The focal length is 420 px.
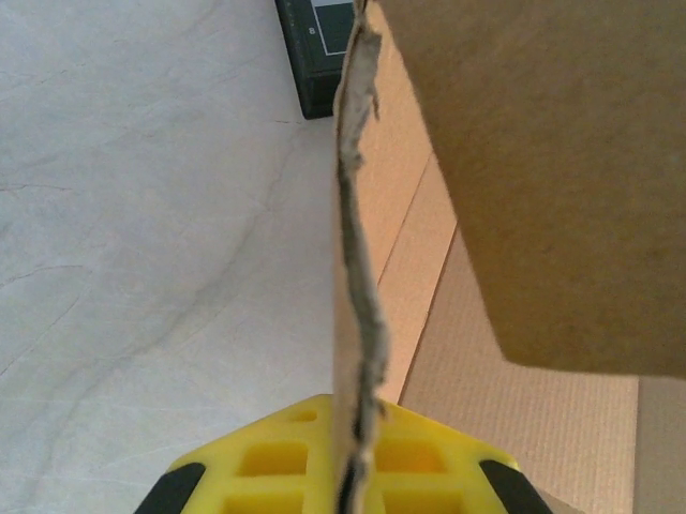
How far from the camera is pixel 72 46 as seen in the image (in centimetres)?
30.2

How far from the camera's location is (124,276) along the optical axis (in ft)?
0.84

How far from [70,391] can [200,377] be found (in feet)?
0.24

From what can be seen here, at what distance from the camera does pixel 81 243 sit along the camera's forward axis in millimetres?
260

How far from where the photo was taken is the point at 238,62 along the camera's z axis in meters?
0.31

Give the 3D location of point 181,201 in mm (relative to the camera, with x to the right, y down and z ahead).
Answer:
(-101, -37, 274)

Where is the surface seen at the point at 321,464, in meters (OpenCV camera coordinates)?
(-0.002, 0.031, 0.063)

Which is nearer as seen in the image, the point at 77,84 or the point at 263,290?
the point at 263,290

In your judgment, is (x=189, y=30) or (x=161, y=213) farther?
(x=189, y=30)

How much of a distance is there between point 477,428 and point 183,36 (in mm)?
336

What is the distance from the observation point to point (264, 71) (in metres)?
0.31

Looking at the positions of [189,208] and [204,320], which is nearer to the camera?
[204,320]

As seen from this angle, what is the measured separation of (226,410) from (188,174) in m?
0.15

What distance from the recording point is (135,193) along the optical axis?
27.4 centimetres

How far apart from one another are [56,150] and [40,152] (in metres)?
0.01

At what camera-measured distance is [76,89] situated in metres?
0.29

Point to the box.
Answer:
[515,160]

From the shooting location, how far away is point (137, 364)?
0.796 feet
